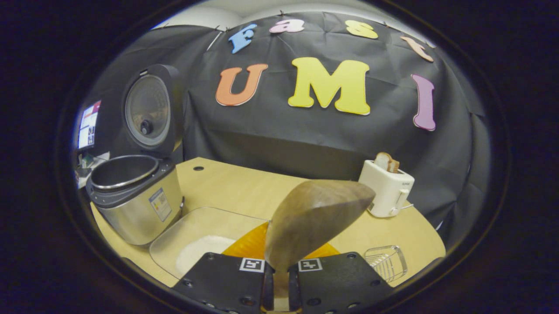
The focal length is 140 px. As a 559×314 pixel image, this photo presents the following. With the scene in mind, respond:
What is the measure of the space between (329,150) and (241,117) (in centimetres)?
47.5

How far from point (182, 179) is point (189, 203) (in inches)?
8.34

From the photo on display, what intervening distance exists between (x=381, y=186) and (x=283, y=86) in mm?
630

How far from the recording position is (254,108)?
66.1cm

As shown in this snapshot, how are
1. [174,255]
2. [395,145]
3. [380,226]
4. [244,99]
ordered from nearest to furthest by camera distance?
[174,255]
[380,226]
[395,145]
[244,99]

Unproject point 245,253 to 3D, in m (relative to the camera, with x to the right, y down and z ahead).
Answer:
(-0.022, 0.065, 0.081)

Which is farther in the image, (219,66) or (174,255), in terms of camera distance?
(219,66)

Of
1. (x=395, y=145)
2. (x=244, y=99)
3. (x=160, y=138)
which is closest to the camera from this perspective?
(x=160, y=138)

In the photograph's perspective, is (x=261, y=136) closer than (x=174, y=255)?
No

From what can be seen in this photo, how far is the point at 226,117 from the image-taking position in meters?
0.728

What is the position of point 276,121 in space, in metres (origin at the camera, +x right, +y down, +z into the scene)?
(-0.006, -0.259, 0.633)

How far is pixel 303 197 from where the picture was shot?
2.52 inches

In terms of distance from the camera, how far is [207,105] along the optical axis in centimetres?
75.5

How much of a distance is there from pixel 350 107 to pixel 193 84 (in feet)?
3.486

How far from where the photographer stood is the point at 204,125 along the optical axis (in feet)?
2.628

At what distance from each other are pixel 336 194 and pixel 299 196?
0.018m

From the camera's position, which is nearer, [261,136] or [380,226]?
[380,226]

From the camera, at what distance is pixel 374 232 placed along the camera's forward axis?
277 mm

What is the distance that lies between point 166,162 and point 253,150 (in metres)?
0.508

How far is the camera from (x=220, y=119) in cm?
74.3

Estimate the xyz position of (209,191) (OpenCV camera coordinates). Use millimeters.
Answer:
(-227, 81, 436)

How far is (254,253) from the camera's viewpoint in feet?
0.268

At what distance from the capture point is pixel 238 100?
0.684m
